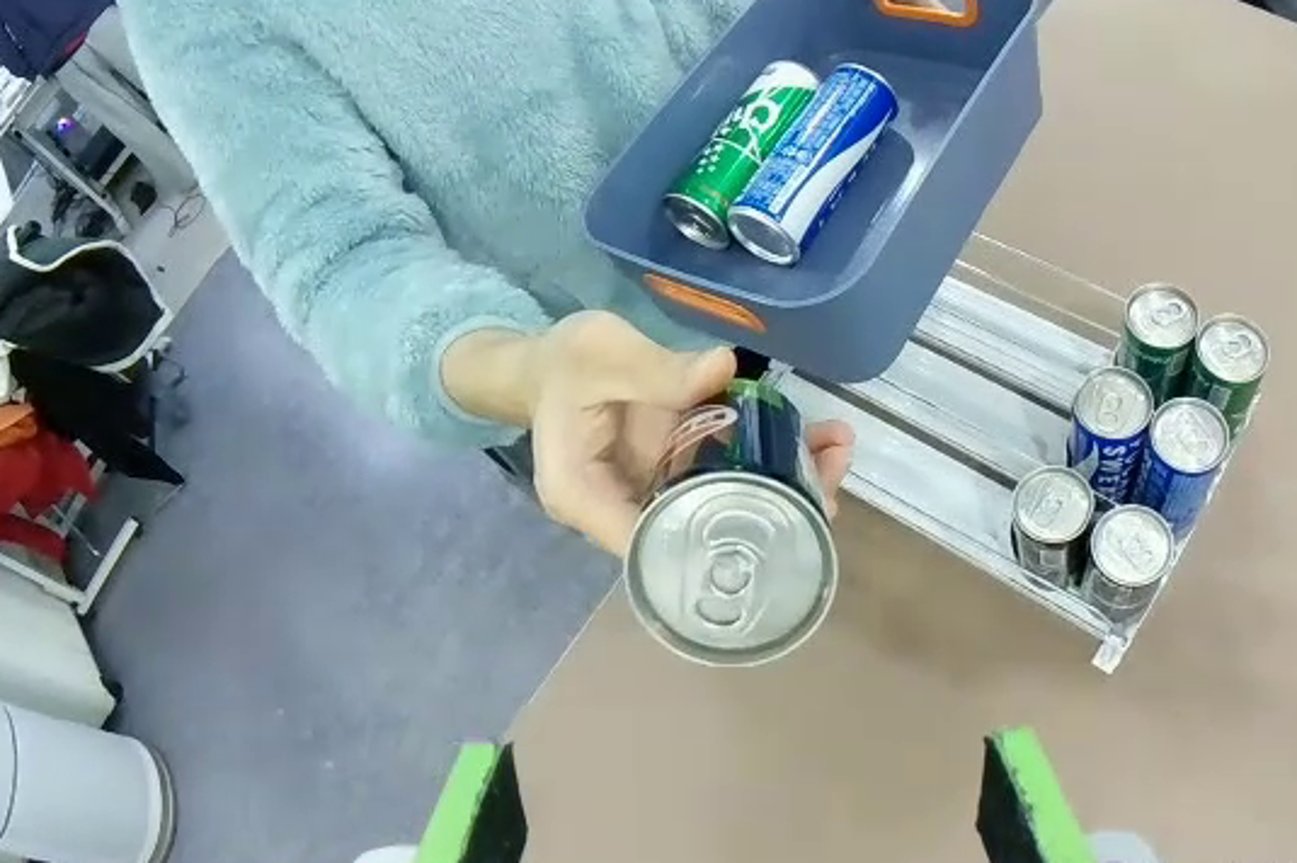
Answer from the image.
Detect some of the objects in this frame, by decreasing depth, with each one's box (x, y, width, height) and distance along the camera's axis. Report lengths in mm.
- green soda can: [1118, 284, 80, 123], 531 mm
- green soda can: [664, 61, 155, 189], 523 mm
- silver soda can: [1011, 465, 85, 124], 523 mm
- blue soda can: [1069, 366, 85, 138], 518 mm
- green soda can: [1188, 315, 82, 121], 506 mm
- silver soda can: [1086, 504, 90, 121], 498 mm
- blue soda can: [1137, 398, 92, 140], 496 mm
- blue soda can: [727, 63, 170, 204], 490 mm

